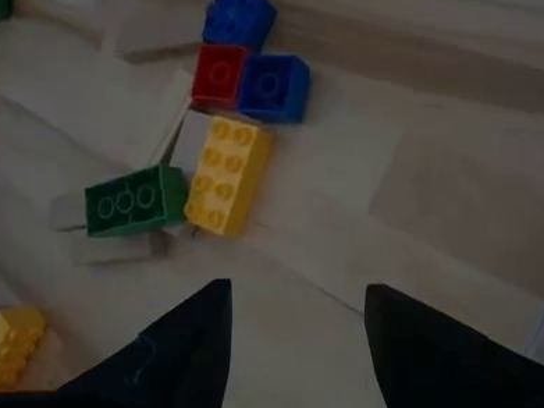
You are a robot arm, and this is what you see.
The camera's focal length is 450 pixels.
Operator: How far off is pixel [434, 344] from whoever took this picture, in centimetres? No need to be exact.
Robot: 7
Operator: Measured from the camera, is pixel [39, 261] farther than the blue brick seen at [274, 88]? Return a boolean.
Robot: true
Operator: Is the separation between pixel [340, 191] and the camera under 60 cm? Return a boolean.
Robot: true
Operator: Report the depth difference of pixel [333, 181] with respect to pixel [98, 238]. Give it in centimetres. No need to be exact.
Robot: -7
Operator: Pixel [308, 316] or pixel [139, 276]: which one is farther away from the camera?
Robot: pixel [139, 276]
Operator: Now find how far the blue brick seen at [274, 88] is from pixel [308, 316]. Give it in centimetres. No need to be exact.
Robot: 13
